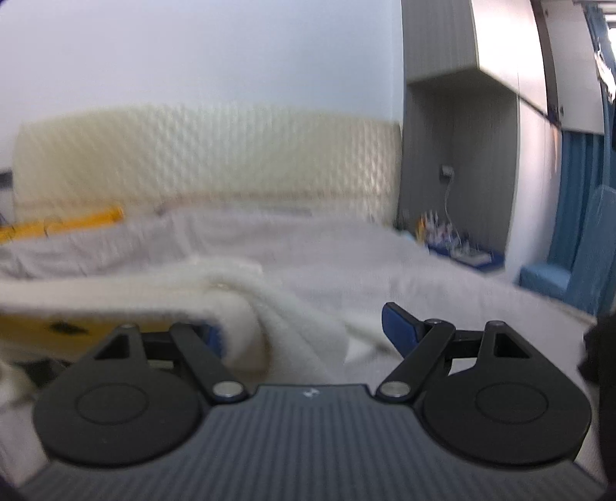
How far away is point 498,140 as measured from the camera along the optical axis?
1.12 metres

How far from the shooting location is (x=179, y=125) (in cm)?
92.7

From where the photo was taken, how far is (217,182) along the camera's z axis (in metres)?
1.01

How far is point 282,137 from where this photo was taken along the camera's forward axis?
3.525 feet

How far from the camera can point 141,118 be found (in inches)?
33.88

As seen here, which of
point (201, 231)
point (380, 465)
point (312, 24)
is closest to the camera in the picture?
point (380, 465)

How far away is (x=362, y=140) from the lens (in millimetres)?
1193

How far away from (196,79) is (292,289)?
37.65 inches

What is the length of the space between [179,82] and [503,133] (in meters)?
1.48

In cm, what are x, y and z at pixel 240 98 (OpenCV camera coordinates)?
(-30.7, -58.7, 106.0)

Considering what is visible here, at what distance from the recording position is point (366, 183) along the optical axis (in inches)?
48.36

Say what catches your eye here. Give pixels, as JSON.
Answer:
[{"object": "blue curtain", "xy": [578, 215]}, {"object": "garment", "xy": [277, 308]}]

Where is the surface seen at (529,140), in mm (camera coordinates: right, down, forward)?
(1073, -494, 1054)

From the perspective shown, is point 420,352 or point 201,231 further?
point 201,231

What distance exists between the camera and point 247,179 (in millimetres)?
1053

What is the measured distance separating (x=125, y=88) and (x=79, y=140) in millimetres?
289

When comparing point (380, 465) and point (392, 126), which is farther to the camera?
point (392, 126)

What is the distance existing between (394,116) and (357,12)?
621 millimetres
